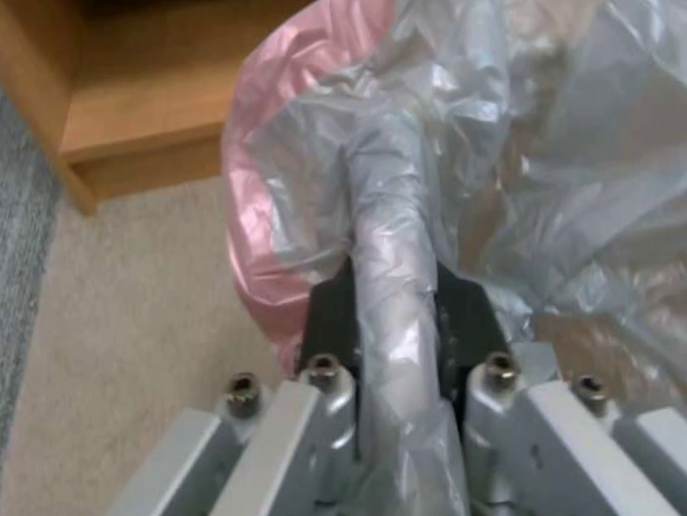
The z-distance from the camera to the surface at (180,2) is 52.5 cm.
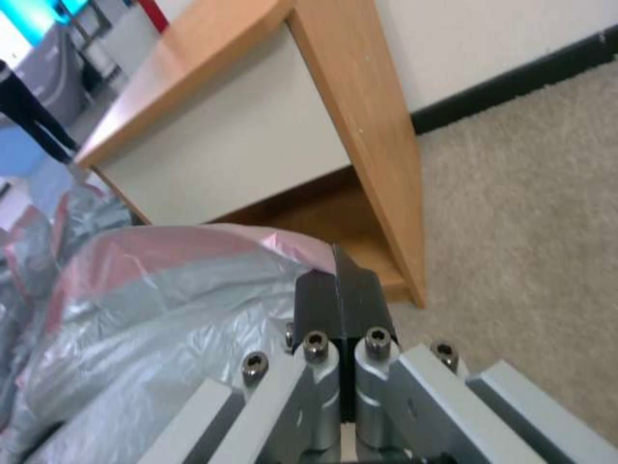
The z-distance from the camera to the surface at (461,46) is 65.2 cm.
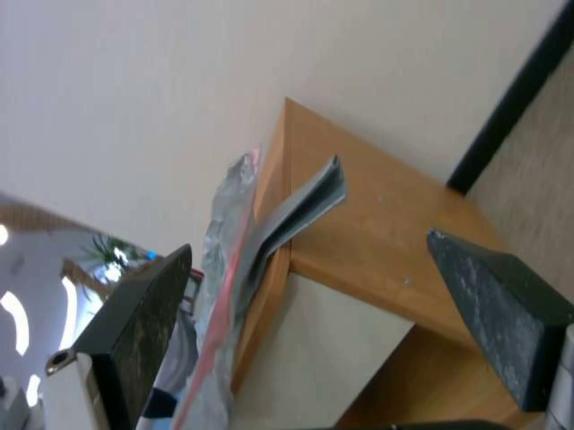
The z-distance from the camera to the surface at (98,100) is 57.7 cm.
